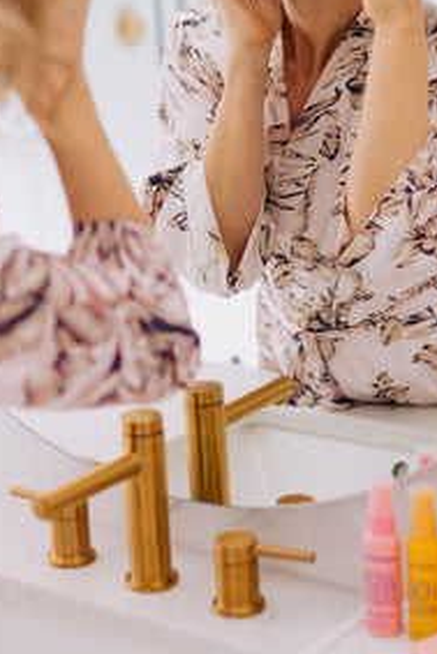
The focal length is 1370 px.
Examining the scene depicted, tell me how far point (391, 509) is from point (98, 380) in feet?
1.18

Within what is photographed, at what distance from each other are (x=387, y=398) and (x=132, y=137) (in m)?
0.31

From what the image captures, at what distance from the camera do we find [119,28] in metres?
1.16

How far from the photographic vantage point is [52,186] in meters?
1.19

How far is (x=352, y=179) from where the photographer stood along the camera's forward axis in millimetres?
1071

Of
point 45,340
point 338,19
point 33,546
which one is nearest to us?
point 45,340

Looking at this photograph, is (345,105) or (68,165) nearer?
(68,165)

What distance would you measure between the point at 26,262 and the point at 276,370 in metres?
0.42

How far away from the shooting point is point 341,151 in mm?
1071

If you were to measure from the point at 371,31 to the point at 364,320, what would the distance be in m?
0.23

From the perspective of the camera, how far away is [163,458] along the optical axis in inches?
46.7

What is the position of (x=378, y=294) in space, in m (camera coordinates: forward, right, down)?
(1.09, 0.13, -0.03)

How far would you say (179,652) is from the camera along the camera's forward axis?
115cm

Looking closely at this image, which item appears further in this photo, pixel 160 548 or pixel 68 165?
pixel 160 548

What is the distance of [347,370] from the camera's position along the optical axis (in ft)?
3.70

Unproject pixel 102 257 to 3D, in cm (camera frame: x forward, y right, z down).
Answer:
(84, -7, -4)

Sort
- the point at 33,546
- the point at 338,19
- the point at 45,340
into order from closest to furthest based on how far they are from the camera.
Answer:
the point at 45,340, the point at 338,19, the point at 33,546

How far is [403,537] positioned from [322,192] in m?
0.29

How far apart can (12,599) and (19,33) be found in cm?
70

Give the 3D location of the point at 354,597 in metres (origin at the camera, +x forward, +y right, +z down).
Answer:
(1.18, 0.11, 0.22)

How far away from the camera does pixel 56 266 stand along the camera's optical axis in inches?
31.3

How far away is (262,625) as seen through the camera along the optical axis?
1.14 m

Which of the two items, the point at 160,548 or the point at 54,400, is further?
the point at 160,548
